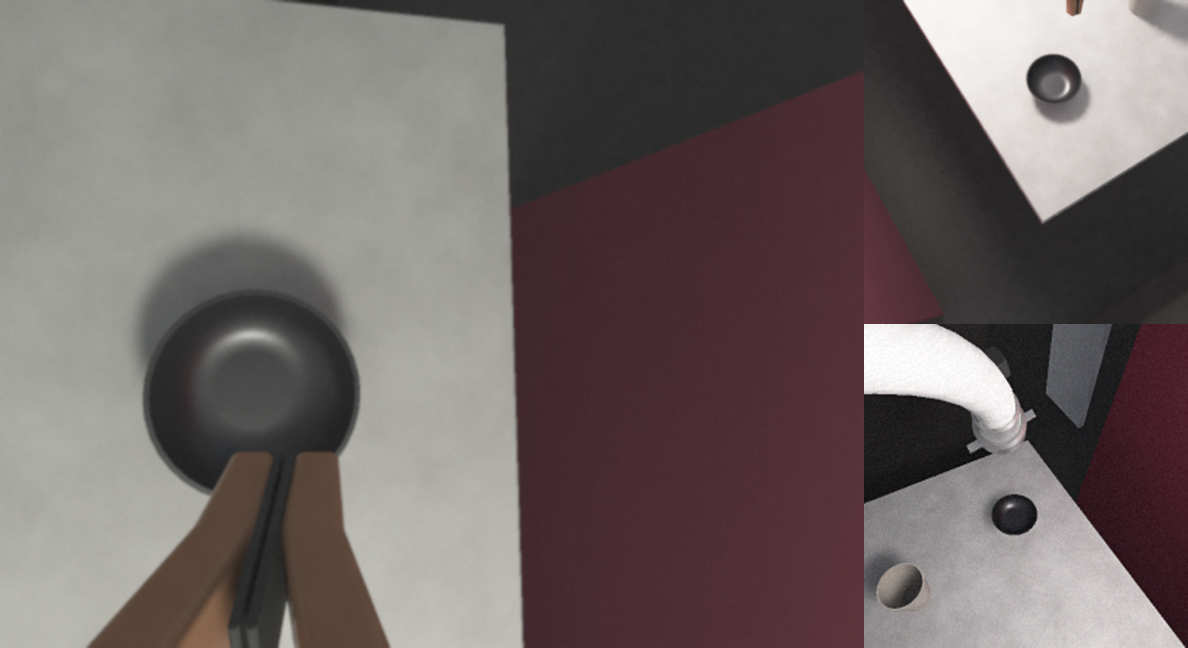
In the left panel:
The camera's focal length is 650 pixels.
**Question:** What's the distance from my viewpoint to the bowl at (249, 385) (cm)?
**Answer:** Roughly 35.7 centimetres.

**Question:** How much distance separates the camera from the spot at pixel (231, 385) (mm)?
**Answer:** Approximately 353 millimetres.

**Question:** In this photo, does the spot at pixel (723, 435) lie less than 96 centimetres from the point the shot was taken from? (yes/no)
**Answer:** Yes.

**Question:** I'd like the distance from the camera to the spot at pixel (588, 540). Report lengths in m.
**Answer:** It's 0.978 metres away.

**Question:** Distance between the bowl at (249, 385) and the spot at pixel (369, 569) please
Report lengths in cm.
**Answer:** It comes to 13.2 centimetres.

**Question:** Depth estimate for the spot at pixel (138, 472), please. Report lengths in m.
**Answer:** I'd estimate 0.341 metres.

